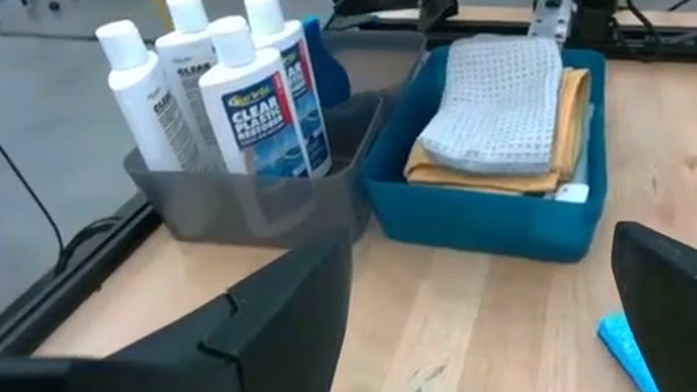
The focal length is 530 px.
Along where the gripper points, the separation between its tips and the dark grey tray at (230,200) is eleven inches.
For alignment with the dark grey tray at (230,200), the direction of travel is left.
